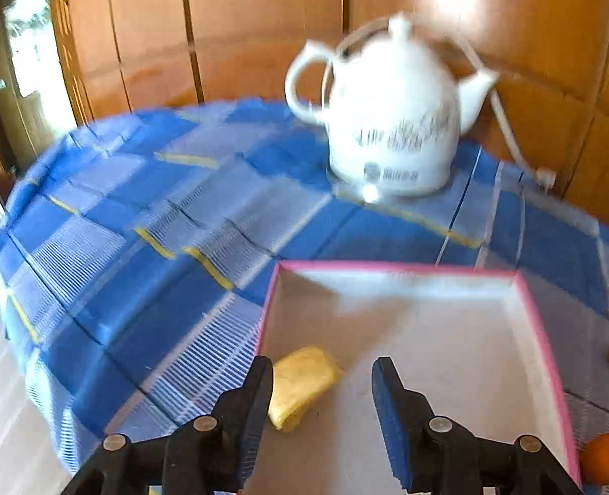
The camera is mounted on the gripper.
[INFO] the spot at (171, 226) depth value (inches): 11.5
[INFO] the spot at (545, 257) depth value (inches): 9.7
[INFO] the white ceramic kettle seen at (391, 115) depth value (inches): 10.4
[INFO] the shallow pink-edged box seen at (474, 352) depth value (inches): 7.1
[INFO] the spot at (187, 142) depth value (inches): 19.3
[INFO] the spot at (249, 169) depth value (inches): 14.2
